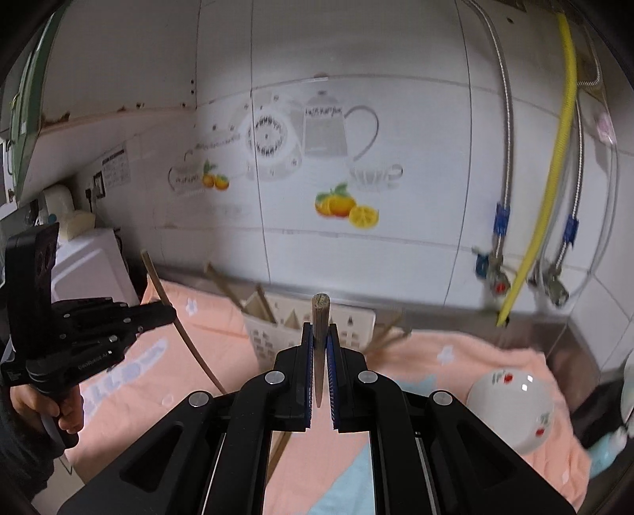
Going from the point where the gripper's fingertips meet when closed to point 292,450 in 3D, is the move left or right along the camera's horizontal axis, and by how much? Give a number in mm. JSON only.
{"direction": "left", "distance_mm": 36}

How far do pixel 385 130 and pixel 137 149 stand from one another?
0.549m

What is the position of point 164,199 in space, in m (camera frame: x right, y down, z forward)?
(-0.345, -0.160, 0.461)

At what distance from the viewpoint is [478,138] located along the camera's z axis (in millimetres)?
246

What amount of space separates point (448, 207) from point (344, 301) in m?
0.229

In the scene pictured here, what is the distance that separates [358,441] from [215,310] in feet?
1.271

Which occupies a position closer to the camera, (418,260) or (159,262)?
(418,260)

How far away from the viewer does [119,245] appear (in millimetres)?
503

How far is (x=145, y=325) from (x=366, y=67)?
39.5 centimetres

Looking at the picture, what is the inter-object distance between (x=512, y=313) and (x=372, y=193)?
1.103 feet

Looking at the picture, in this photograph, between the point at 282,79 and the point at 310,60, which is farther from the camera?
the point at 282,79

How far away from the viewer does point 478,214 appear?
11.66 inches

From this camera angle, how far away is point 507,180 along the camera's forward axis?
22.9 centimetres

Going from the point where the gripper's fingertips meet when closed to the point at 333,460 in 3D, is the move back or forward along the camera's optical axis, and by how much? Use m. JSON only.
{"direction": "forward", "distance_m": 0.137}

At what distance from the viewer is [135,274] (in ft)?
1.921

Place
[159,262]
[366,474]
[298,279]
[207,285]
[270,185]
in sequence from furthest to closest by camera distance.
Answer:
[159,262], [207,285], [298,279], [270,185], [366,474]

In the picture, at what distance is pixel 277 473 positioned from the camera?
246 mm

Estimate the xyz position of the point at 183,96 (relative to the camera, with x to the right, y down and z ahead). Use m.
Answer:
(-0.232, -0.303, 0.297)

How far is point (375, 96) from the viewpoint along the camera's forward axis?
10.46 inches

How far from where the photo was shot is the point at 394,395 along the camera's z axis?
0.065m

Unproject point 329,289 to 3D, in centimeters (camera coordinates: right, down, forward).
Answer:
(2.3, 3.6, 44.2)

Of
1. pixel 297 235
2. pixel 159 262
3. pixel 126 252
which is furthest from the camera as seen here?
pixel 126 252

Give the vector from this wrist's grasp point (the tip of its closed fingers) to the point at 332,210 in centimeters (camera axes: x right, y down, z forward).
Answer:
(2.4, -12.7, 24.0)

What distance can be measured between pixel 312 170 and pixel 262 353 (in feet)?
0.988

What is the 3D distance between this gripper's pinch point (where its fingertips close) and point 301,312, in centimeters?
25.5

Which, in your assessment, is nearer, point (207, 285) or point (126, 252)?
point (207, 285)

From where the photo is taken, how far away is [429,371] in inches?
15.27
